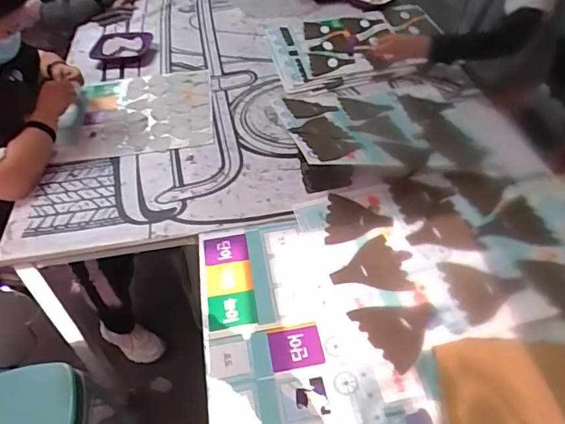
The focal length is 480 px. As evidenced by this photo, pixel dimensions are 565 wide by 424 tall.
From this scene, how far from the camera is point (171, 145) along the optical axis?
1.27 metres

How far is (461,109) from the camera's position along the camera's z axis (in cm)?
144.7

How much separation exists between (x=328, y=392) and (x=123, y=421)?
916 mm

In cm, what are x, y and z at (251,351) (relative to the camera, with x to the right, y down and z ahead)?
(-5.1, 22.9, 78.8)

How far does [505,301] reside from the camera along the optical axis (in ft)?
2.65

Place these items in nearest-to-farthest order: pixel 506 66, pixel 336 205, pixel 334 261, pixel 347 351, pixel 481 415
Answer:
pixel 481 415 < pixel 347 351 < pixel 334 261 < pixel 336 205 < pixel 506 66

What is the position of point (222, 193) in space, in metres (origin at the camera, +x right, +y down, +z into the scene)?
(-0.137, -0.043, 1.104)

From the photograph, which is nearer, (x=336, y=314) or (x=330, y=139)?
(x=336, y=314)

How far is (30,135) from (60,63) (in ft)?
1.25

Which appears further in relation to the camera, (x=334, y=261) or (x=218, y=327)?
(x=334, y=261)

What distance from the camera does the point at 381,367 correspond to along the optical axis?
0.74 meters

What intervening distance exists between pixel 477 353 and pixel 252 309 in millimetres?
375

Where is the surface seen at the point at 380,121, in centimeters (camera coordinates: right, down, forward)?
(25.5, -23.6, 124.9)

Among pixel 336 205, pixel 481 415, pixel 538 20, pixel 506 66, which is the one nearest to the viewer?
pixel 481 415

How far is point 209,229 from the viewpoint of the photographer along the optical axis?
3.288 feet

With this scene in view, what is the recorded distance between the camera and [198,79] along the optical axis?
5.064ft

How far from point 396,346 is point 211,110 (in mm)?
908

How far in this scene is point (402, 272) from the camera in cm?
88.7

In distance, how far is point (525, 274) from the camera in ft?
2.83

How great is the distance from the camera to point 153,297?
1.77 metres

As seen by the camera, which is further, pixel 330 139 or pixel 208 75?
pixel 208 75

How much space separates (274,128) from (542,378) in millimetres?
850

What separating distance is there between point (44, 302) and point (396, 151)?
897 mm
